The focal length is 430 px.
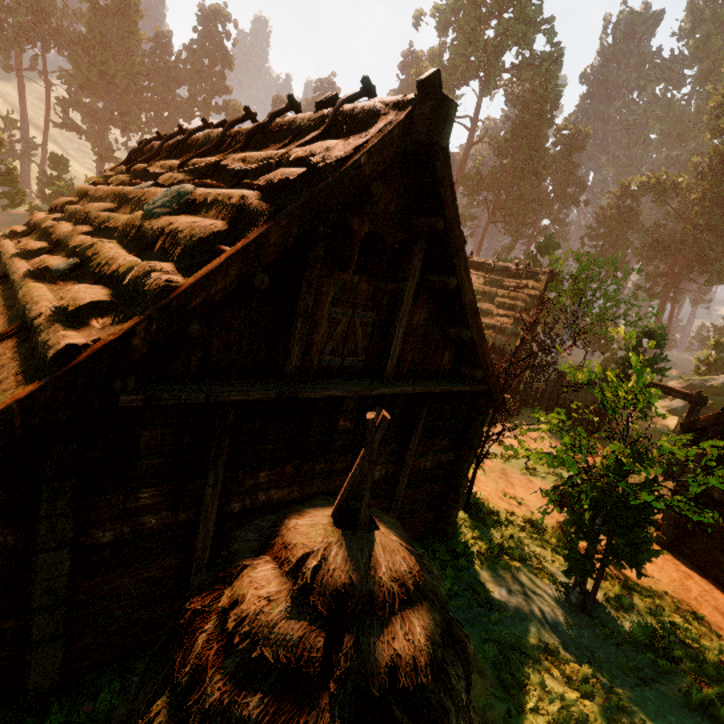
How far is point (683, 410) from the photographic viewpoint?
36.6 m

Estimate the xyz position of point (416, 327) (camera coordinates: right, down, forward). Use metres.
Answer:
(0.97, -0.63, 7.83)

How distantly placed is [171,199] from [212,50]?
67.2 m

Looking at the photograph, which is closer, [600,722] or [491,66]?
[600,722]

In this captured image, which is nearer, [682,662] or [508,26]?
[682,662]

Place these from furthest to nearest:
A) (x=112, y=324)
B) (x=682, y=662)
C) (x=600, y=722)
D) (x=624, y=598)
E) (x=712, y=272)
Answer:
1. (x=712, y=272)
2. (x=624, y=598)
3. (x=682, y=662)
4. (x=600, y=722)
5. (x=112, y=324)

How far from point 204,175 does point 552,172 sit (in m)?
64.3

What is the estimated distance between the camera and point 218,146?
8684mm

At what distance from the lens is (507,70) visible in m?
54.2

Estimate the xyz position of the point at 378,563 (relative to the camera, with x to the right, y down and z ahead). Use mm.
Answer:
(105, 1415, 3010)

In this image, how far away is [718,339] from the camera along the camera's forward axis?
3718cm

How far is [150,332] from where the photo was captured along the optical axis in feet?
13.6

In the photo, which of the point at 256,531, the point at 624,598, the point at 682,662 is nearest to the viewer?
the point at 256,531

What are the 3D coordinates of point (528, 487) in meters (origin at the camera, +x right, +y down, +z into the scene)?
(5.39, 4.07, 14.20)

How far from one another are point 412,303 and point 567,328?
89.7ft

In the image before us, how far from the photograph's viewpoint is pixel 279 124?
7351 mm

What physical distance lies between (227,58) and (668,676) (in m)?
73.1

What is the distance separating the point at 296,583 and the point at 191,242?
12.4ft

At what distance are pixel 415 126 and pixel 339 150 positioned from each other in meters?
1.08

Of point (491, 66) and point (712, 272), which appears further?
point (491, 66)

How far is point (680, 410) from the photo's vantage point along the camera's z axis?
3668 centimetres

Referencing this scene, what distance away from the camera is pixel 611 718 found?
6481 millimetres

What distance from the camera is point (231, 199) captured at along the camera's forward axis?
5.30 metres
